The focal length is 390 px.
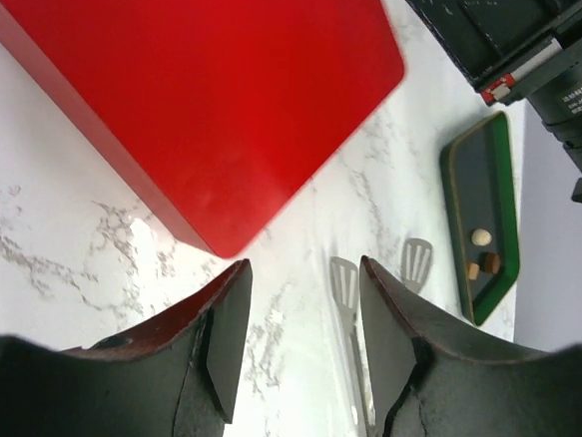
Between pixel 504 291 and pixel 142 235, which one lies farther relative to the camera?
pixel 504 291

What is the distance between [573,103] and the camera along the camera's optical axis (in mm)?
234

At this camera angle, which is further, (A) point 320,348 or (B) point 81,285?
(A) point 320,348

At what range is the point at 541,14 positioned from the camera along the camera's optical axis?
0.738ft

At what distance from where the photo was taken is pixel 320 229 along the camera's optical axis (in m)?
0.403

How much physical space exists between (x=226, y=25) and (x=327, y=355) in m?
0.342

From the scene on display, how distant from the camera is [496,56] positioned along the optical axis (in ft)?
0.793

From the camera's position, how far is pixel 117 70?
0.206m

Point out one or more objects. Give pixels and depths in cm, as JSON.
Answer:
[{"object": "chocolate", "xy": [480, 237], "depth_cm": 60.0}, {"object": "dark green tray", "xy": [481, 182], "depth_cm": 61.0}]

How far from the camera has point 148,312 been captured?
0.990 feet

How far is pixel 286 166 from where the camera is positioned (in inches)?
11.03

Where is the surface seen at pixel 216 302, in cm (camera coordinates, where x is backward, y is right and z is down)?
(-9.9, -1.9, 2.1)

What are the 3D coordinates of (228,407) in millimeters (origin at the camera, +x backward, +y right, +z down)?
(-107, -17, 51)

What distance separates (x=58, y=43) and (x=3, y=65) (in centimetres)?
7.0

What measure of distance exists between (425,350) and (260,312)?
1.026 feet

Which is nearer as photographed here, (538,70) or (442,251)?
(538,70)

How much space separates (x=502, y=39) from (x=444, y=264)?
1.274ft

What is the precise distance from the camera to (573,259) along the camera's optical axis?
70.4 centimetres
